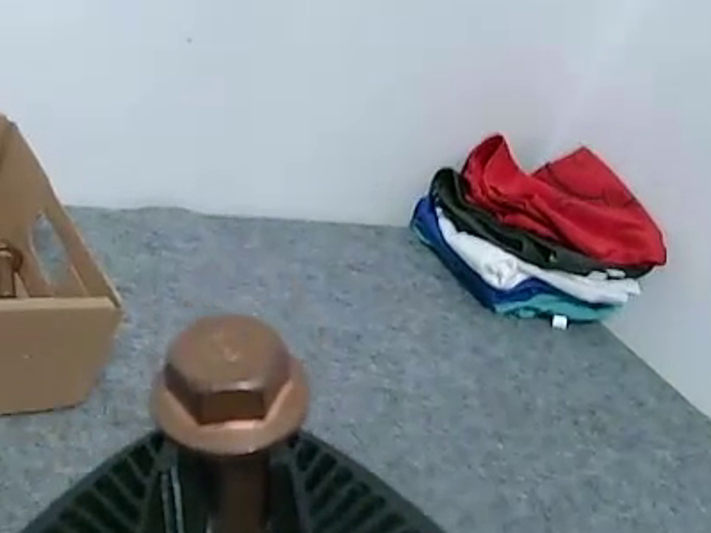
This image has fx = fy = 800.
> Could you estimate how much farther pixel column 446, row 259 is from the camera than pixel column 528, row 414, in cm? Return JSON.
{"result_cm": 15.4}
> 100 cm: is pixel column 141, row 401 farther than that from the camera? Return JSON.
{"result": false}
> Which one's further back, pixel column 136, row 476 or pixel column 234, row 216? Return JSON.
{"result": "pixel column 234, row 216"}
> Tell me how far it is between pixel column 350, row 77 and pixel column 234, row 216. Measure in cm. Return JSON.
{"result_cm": 14.3}
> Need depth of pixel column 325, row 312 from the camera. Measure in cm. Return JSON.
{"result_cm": 57.7}
